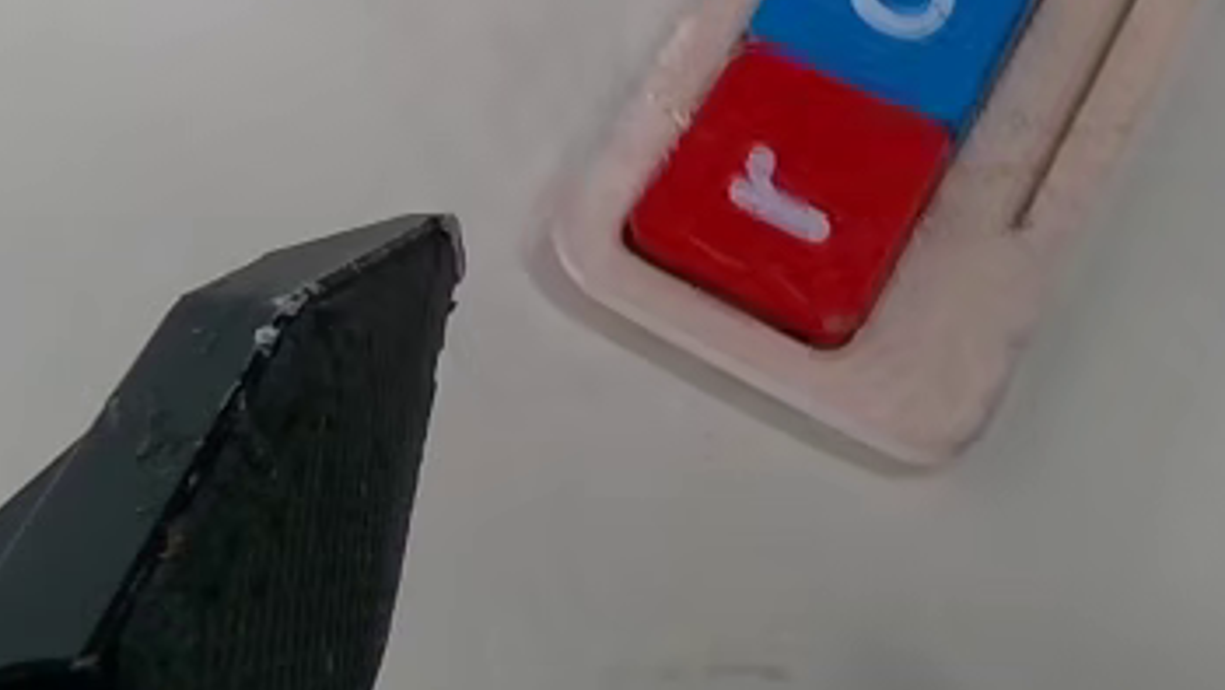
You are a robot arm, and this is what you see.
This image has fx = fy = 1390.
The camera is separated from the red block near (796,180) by 16.6 cm.
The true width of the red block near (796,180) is 2.9 cm.
